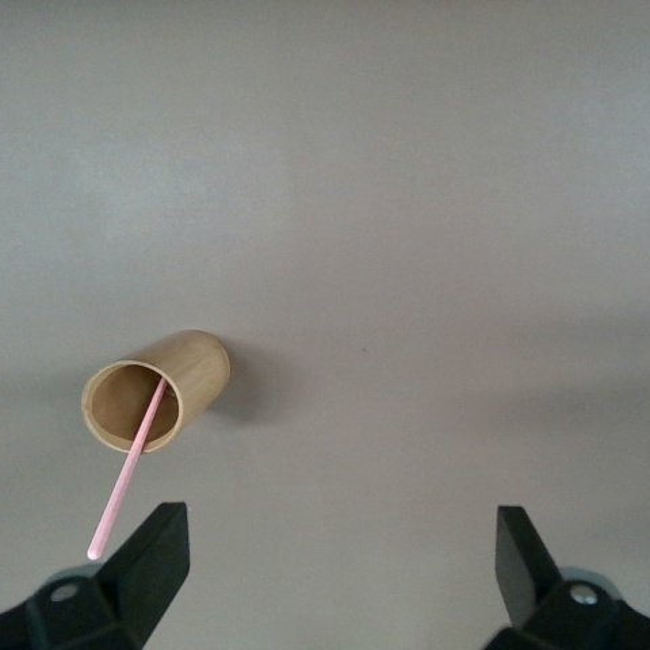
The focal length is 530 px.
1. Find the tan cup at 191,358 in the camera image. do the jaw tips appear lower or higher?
Lower.
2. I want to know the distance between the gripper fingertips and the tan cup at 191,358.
Roughly 34.9 cm.
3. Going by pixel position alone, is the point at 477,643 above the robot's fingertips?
No.
